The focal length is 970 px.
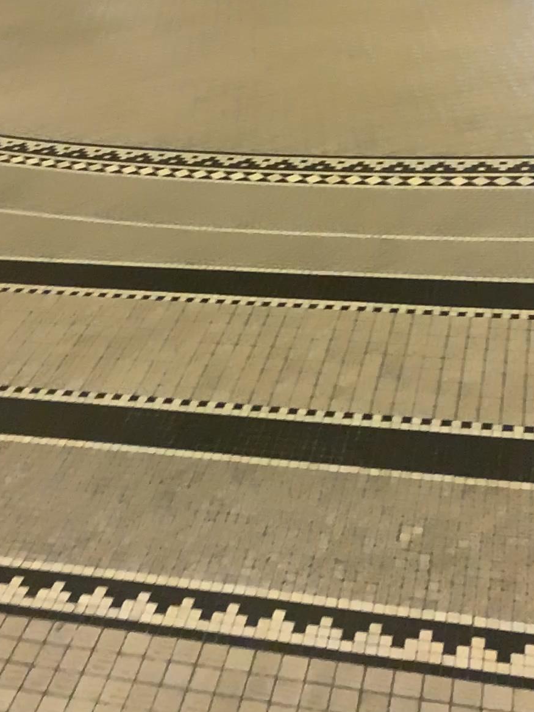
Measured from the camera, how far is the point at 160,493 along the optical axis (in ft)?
6.18

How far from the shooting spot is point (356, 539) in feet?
5.70

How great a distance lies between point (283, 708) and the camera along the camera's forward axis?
4.82 feet

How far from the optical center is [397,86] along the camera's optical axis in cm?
351

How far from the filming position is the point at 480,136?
308 centimetres

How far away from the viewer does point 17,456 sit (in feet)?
6.64

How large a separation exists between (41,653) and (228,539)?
37 cm

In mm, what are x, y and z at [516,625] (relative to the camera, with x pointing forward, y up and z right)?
(1541, -426, 395)

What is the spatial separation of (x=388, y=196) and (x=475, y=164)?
12.7 inches

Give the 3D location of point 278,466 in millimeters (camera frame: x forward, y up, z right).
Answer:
(1913, -216, 24)

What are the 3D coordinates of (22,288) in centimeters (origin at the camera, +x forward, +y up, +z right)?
(260, 18, -65)

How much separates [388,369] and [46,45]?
2935mm

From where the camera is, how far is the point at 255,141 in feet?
10.6

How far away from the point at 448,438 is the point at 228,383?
51 centimetres

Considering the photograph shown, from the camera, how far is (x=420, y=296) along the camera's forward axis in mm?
2350

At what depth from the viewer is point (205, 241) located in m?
2.69
